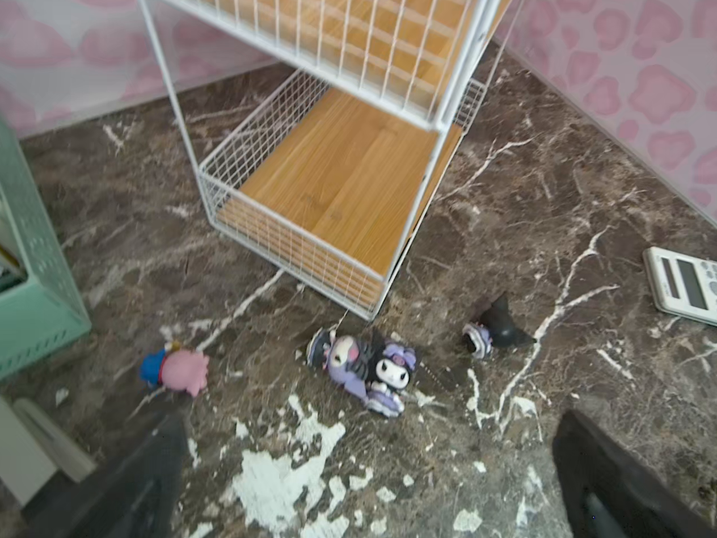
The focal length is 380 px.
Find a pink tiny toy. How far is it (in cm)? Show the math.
Pixel: (177, 369)
Edge pixels: (144, 359), (206, 376)
Apparent span = sqrt((206 - 144)^2 + (376 - 359)^2) = 64 px
True span: about 5.1 cm
Distance = focal length * true span / apparent span = 380 * 5.1 / 64 = 30.3 cm
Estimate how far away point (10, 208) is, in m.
0.292
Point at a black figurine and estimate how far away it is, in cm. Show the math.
Pixel: (494, 332)
Edge pixels: (467, 350), (514, 321)
Apparent span = sqrt((514 - 467)^2 + (350 - 321)^2) = 55 px
True span: about 5.3 cm
Distance = focal length * true span / apparent span = 380 * 5.3 / 55 = 36.6 cm
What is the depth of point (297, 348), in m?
0.356
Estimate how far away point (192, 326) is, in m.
0.352
